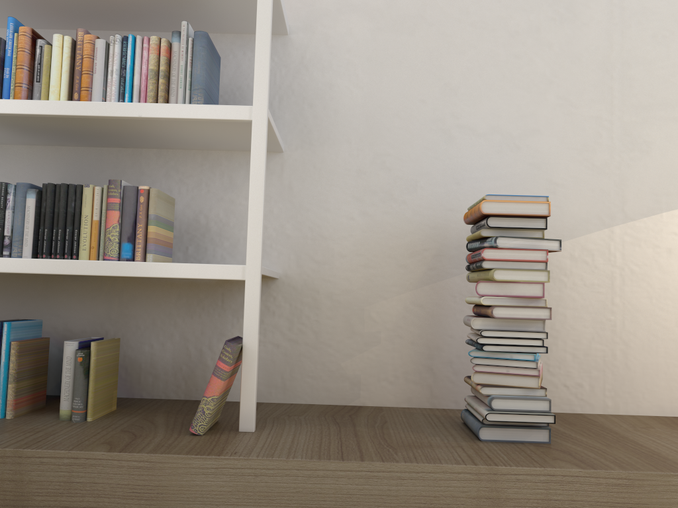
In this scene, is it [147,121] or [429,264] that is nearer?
[147,121]

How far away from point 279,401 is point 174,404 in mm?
362

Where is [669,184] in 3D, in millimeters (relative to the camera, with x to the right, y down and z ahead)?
(1198, -253, 2130)

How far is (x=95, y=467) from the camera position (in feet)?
4.56

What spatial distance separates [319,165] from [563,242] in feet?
3.04

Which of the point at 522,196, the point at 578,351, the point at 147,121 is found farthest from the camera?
the point at 578,351

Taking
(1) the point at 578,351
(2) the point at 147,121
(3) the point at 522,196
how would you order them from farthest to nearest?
1. (1) the point at 578,351
2. (2) the point at 147,121
3. (3) the point at 522,196

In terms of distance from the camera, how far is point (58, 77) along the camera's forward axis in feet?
5.86

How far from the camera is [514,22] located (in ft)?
7.16

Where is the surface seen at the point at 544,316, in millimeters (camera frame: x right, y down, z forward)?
(575, 175, 1643)

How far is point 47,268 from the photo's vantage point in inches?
66.1

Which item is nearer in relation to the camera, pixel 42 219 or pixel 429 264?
pixel 42 219

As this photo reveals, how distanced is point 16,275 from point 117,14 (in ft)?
3.30

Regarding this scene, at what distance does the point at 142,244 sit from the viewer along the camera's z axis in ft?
5.72

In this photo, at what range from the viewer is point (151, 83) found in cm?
178

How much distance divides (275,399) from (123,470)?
30.0 inches

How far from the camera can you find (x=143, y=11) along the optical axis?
6.69 feet

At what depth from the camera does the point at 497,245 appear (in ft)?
5.51

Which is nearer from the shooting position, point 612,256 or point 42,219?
point 42,219

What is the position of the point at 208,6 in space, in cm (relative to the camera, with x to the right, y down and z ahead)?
(-44, -84, 199)

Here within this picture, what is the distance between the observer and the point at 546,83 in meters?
2.16

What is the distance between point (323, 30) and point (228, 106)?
68 cm

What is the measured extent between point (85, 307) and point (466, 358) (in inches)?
54.5
